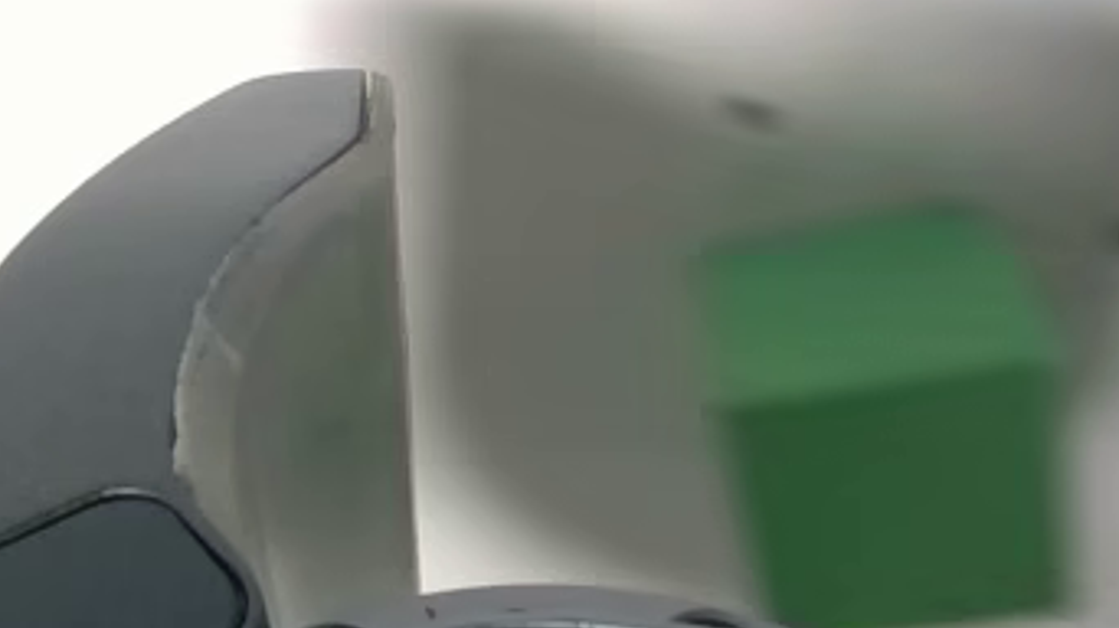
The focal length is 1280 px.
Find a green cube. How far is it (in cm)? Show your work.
Position in the image: (885, 358)
Endpoints: (863, 219), (919, 627)
Size in pixels = sqrt((919 - 863)^2 + (627 - 219)^2) = 412 px
Real size: about 5.6 cm
Depth = focal length * real size / size in pixels = 1280 * 5.6 / 412 = 17.4 cm
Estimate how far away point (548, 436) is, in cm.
21.0
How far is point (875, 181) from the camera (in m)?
0.182
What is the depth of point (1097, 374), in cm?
19.1
